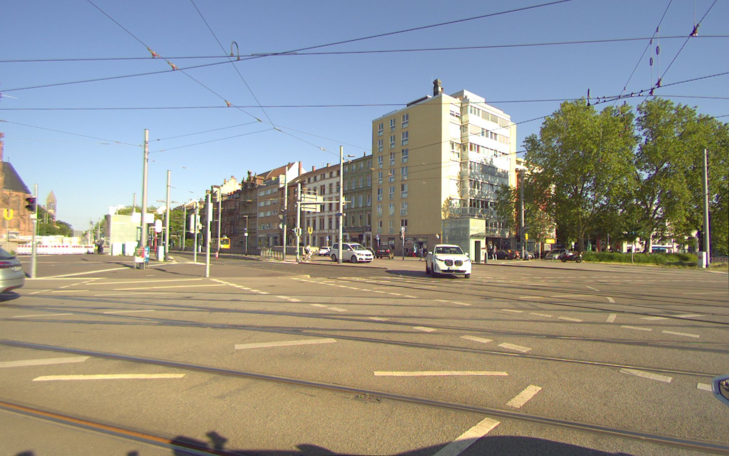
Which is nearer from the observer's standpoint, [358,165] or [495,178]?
[495,178]

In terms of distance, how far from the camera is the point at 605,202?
4919 centimetres

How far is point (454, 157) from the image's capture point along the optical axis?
5587 cm

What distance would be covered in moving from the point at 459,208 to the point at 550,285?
141ft

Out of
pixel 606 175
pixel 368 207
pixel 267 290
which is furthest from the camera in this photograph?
pixel 368 207

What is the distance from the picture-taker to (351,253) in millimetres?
32386

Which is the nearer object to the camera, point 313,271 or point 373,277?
point 373,277

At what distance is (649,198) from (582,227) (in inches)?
331

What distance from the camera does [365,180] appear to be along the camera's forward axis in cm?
6713

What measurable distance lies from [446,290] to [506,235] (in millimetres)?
56771

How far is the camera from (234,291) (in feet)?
36.9

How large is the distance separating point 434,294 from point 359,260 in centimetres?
2067

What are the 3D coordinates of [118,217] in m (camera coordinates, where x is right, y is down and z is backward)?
(-26.67, -1.34, -40.07)

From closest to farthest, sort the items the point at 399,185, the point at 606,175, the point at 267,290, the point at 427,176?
the point at 267,290 → the point at 606,175 → the point at 427,176 → the point at 399,185

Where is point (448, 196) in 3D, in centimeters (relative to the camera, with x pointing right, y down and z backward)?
(1262, -511, -5819)

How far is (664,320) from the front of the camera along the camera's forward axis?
308 inches

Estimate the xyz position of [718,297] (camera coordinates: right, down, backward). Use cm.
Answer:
(1083, 199, -1154)

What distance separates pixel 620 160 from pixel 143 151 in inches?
1870

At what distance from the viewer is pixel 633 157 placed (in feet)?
158

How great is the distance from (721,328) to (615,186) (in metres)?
43.9

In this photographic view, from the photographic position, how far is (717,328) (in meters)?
7.00

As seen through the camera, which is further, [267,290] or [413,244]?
[413,244]

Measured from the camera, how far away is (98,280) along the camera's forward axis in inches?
531
